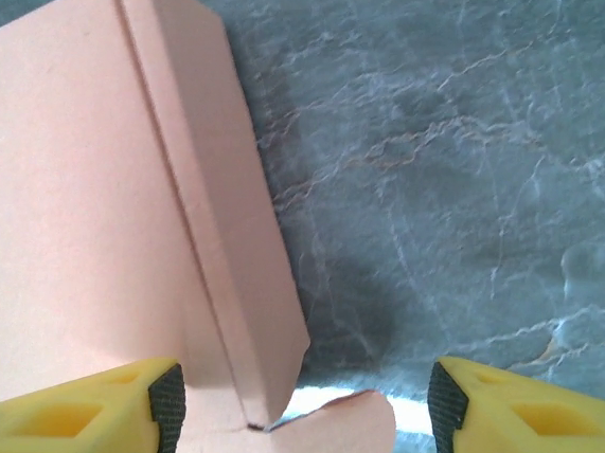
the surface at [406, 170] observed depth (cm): 11.5
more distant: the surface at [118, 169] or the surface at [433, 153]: surface at [433, 153]
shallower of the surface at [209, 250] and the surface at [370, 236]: surface at [209, 250]
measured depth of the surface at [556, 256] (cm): 11.0
